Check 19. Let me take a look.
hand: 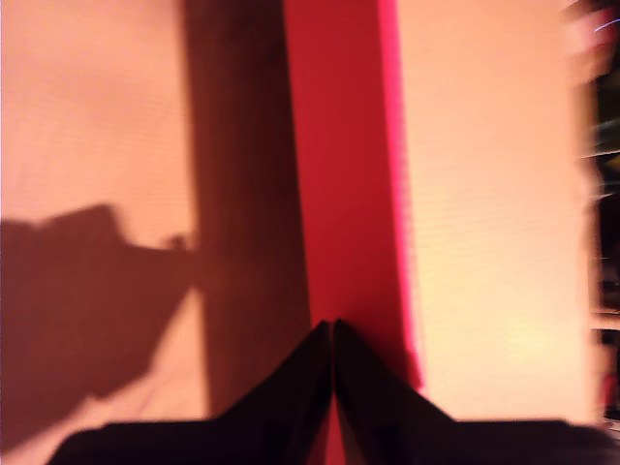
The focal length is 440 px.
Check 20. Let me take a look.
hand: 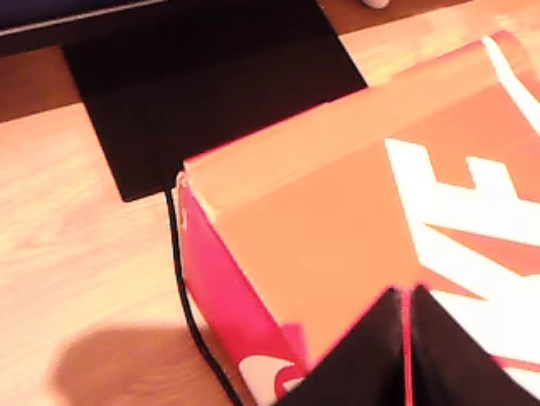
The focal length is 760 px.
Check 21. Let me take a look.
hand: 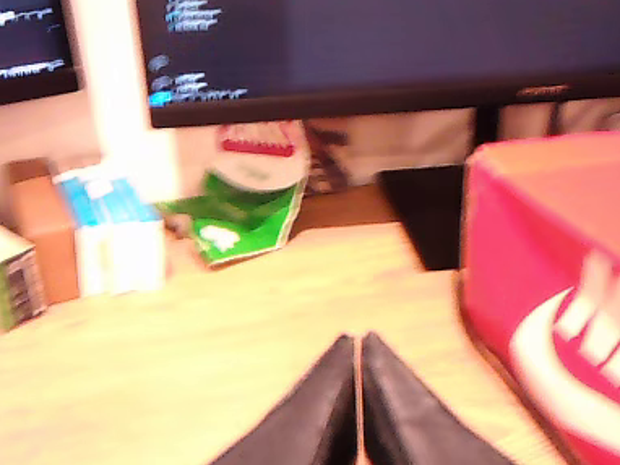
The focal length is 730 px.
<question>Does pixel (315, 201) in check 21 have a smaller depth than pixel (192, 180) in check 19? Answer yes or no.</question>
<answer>no</answer>
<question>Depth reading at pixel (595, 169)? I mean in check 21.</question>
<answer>about 396 mm</answer>
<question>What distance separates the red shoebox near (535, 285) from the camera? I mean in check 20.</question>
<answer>about 342 mm</answer>
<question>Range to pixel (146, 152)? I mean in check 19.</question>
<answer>about 193 mm</answer>
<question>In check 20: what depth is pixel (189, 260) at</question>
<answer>about 412 mm</answer>
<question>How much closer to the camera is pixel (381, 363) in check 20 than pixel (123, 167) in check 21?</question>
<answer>522 mm</answer>
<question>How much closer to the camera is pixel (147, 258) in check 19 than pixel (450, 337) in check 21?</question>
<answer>264 mm</answer>
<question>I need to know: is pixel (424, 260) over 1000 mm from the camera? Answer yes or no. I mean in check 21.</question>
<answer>no</answer>
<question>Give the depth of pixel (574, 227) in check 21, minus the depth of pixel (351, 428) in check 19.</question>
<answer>242 mm</answer>
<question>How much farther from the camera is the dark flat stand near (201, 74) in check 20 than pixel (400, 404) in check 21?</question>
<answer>434 mm</answer>
